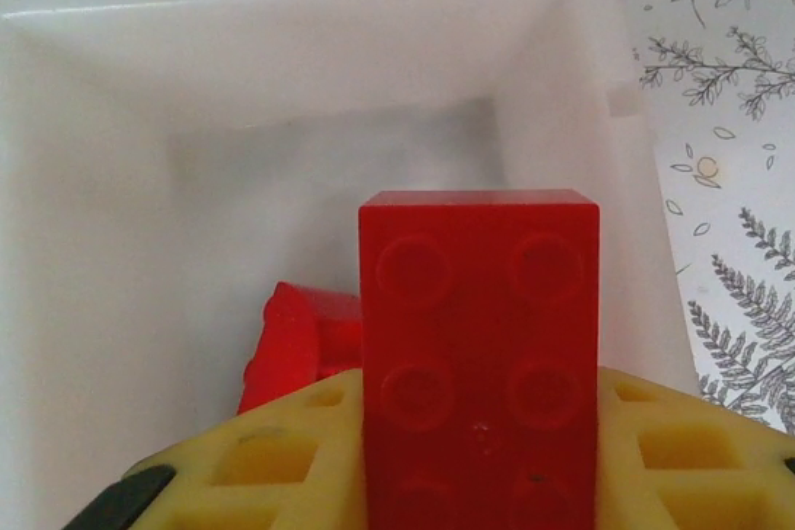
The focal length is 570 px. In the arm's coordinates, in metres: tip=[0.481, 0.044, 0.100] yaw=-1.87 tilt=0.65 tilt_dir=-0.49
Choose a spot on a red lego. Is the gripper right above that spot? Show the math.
Red lego: pixel (481, 281)
Where the gripper would land: (477, 399)
Gap right in the image ≈ -0.003 m
Gap up in the image ≈ 0.018 m
Image right, in the arm's axes = (cos(yaw), sin(yaw)) = (cos(-1.87), sin(-1.87)) = (-0.295, -0.956)
Image up, in the arm's axes = (-sin(yaw), cos(yaw)) = (0.956, -0.295)
Move = gap right × image right + gap up × image up = -0.003 × (-0.295, -0.956) + 0.018 × (0.956, -0.295) = (0.018, -0.002) m
Goal = tip + move = (0.481, 0.044) + (0.018, -0.002) = (0.499, 0.042) m
Length of the move = √(0.018² + (-0.002)²) = 0.018 m
Lined up (within 0.02 m)? 0.018 < 0.02, so yes
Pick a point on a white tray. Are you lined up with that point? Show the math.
White tray: pixel (206, 117)
Where the gripper would land: (477, 399)
Gap right in the image ≈ -0.062 m
Gap up in the image ≈ 0.063 m
Image right, in the arm's axes = (cos(yaw), sin(yaw)) = (cos(-1.87), sin(-1.87)) = (-0.295, -0.956)
Image up, in the arm's axes = (-sin(yaw), cos(yaw)) = (0.956, -0.295)
Move = gap right × image right + gap up × image up = -0.062 × (-0.295, -0.956) + 0.063 × (0.956, -0.295) = (0.079, 0.041) m
Goal = tip + move = (0.481, 0.044) + (0.079, 0.041) = (0.560, 0.085) m
Length of the move = √(0.079² + 0.041²) = 0.089 m
Lined up (within 0.02 m)? 0.089 ≥ 0.02, so no
